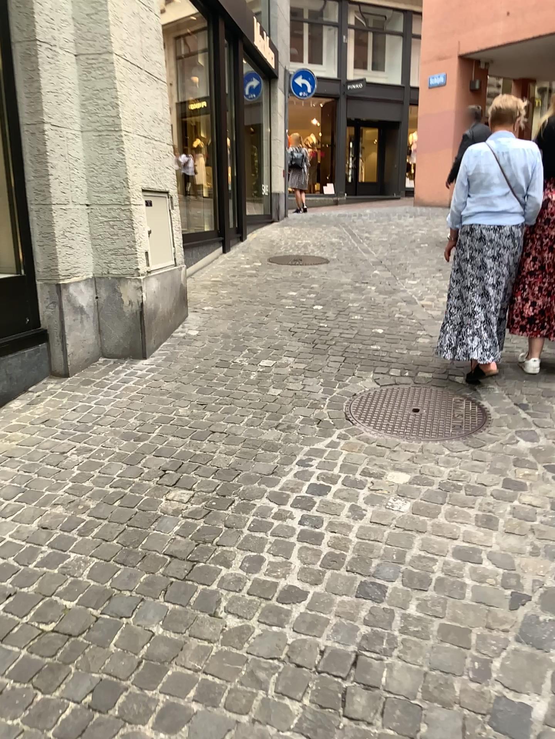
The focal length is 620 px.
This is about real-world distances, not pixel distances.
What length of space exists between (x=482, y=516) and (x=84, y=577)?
4.68 feet

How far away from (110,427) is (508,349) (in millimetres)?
2436

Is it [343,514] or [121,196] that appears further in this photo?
[121,196]

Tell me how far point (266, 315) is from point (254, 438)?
2095mm

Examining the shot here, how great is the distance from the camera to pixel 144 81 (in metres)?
4.09

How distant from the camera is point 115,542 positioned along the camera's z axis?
222cm

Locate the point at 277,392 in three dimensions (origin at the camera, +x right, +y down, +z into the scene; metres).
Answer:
(0.01, 0.18, 3.45)

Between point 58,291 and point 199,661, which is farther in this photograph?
point 58,291

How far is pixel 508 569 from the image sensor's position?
6.59 ft

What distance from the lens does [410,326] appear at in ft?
15.2

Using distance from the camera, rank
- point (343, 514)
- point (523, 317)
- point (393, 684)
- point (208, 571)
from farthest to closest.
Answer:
point (523, 317), point (343, 514), point (208, 571), point (393, 684)

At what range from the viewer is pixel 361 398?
3354mm

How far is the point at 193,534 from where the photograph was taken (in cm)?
225

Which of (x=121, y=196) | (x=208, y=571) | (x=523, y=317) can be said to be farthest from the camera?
(x=121, y=196)

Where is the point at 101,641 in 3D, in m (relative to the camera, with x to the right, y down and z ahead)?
(-0.50, 0.81, 1.77)

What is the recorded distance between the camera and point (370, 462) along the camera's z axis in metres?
2.69

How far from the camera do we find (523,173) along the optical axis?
3262 mm

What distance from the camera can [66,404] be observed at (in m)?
3.39

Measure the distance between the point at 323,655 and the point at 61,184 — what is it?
299 cm

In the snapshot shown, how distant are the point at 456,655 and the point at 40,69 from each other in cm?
346

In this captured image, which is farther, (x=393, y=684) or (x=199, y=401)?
(x=199, y=401)

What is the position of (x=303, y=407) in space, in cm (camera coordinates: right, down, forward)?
(14, 24, 327)

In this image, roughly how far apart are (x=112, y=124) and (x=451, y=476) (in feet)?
9.51
